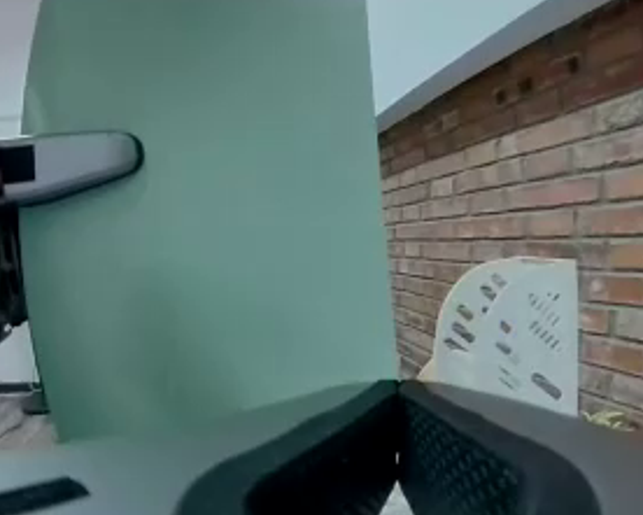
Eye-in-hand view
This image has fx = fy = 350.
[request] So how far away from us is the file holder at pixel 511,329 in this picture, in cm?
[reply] I'd say 26.3cm.
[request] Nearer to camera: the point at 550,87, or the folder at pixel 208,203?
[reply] the folder at pixel 208,203
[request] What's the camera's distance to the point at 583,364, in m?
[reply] The depth is 0.524m.
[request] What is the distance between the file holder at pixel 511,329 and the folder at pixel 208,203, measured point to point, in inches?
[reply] I get 9.6in.
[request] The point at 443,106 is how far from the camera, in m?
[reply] I'd estimate 0.855m.
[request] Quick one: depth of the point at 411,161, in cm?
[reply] I'd estimate 106.1cm.
